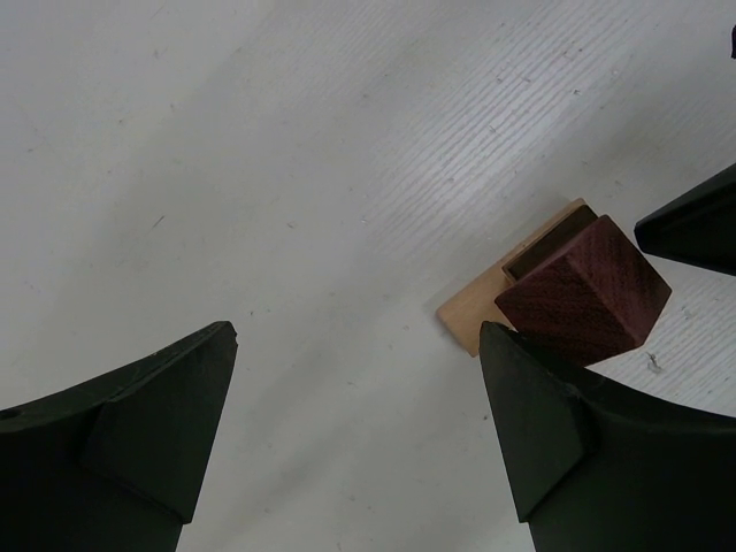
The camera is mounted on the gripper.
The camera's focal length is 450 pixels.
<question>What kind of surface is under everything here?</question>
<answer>It's a pale, whitish-grey surface with fine parallel lines and some small specks on it.</answer>
<question>how far is it point (401, 485) to the cube at (581, 289)
Answer in a sentence.</question>
<answer>The vector from point (401, 485) to the cube at (581, 289) has a length of 17.6cm.</answer>
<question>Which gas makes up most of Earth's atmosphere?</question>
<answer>Nitrogen.</answer>
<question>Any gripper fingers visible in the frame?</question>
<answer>Yes, dark ones.</answer>
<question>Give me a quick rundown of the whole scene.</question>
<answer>Dark gripper fingers reach in from the lower corners, with another black piece at the right edge. On the right, a dark reddish-brown block sits by a flat tan wooden piece with a slot or recess in it. The rest is mostly bare, light-coloured surface with bits of debris.</answer>
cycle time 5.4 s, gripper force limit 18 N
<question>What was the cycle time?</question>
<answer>The cycle time was 5.4 s.</answer>
